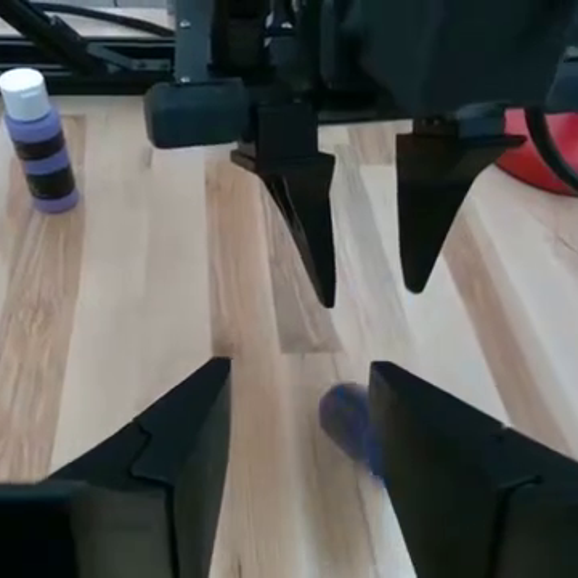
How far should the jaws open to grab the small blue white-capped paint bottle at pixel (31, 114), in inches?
I'd put it at 1.2 inches.
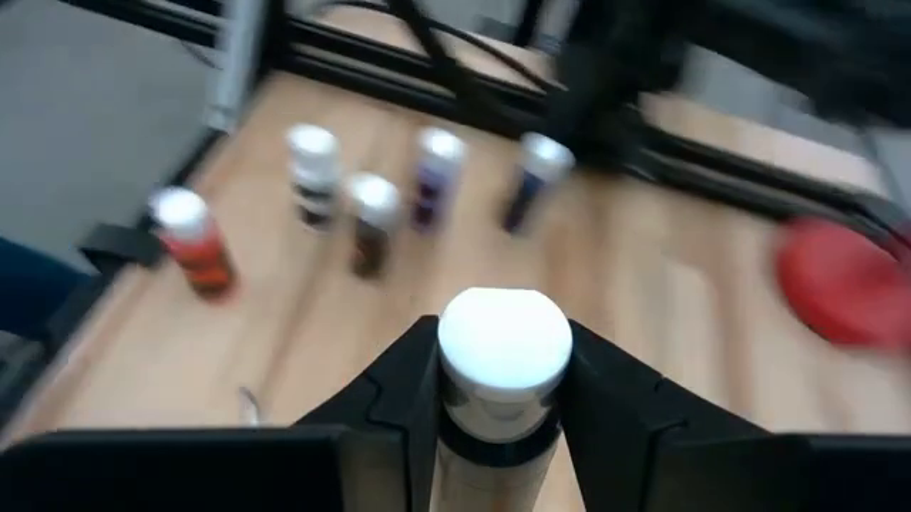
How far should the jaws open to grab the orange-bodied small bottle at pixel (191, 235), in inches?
I'd put it at 1.3 inches.
